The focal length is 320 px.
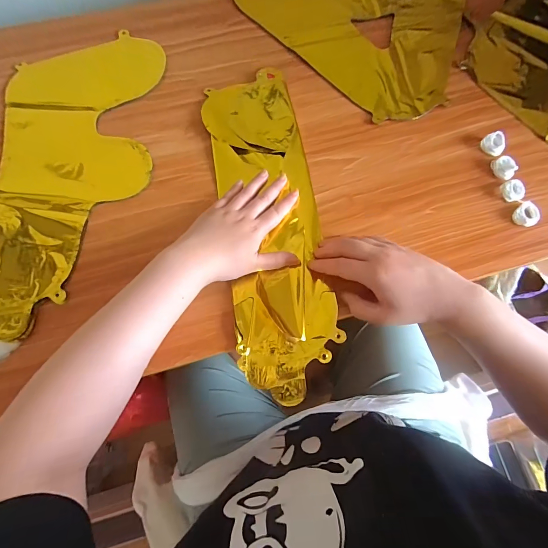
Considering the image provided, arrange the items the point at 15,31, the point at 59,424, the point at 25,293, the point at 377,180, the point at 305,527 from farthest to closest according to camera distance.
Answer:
the point at 15,31 > the point at 377,180 > the point at 25,293 > the point at 59,424 > the point at 305,527

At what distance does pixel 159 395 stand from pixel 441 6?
83.0cm

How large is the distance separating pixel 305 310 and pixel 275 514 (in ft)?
0.641

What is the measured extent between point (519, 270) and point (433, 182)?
757 millimetres

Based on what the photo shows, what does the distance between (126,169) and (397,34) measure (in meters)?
0.455

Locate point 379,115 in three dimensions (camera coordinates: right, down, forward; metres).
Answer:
(0.149, -0.222, 0.448)

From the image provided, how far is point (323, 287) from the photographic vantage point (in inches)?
15.12

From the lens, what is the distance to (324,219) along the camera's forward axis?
0.411 meters

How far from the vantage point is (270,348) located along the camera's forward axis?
0.358 m

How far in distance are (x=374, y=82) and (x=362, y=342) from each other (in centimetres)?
44.3

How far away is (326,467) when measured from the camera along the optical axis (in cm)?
28.6

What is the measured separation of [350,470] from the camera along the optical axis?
26.6cm

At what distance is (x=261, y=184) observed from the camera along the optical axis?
1.345 ft

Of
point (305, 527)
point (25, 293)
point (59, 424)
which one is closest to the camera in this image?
point (305, 527)

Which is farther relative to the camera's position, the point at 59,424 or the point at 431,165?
the point at 431,165

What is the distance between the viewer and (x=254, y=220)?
380mm

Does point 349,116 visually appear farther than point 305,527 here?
Yes

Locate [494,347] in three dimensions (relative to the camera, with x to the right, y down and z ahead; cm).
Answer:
(22.9, 7.6, 33.1)

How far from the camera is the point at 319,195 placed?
41.9 cm

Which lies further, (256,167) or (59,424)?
(256,167)

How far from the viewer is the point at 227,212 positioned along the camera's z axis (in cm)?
38.1

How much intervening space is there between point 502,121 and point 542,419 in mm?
384

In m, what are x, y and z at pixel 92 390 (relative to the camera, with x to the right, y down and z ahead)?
(-0.159, 0.102, 0.279)
